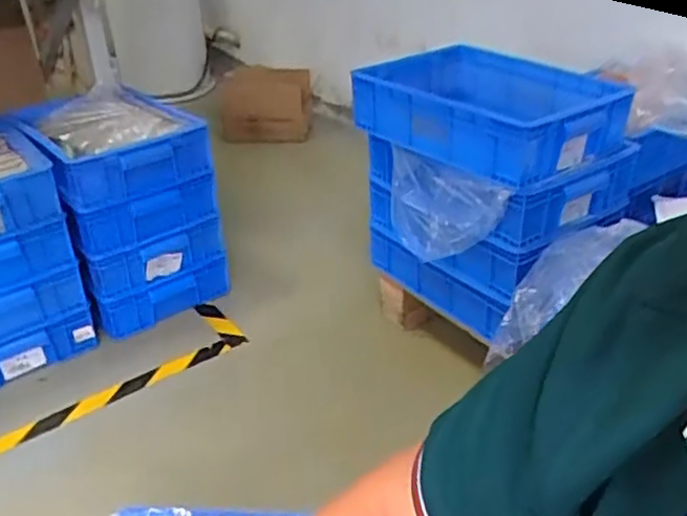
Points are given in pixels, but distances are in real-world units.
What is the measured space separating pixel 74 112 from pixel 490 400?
54.36 inches

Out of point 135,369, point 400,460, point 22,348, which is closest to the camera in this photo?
point 400,460

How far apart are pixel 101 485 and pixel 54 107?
0.798 metres

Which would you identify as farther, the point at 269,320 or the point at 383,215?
the point at 269,320

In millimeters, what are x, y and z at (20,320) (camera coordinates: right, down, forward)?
(-617, 119, 1300)

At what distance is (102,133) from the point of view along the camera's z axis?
4.442ft

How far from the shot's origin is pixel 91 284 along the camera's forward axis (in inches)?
53.44

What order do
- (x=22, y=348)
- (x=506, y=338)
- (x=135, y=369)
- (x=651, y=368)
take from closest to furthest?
1. (x=651, y=368)
2. (x=506, y=338)
3. (x=22, y=348)
4. (x=135, y=369)

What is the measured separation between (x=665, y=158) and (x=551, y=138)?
1.313 feet

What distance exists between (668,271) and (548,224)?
2.776ft

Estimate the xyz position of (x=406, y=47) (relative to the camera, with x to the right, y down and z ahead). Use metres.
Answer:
(0.225, -0.751, 2.416)

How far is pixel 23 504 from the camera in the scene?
48.04 inches

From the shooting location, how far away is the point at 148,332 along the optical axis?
1.455 m

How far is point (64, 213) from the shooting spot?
1.251 metres

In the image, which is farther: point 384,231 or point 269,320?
point 269,320

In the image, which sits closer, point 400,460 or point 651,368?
point 651,368

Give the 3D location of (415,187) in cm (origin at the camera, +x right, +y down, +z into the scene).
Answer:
(12.7, -12.4, 118.4)

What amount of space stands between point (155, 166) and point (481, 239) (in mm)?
659

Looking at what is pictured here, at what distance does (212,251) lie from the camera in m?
1.540

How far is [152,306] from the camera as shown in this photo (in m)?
1.452

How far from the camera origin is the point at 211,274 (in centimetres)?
155.2

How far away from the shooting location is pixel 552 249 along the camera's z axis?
1.054 meters

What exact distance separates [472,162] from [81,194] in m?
0.716
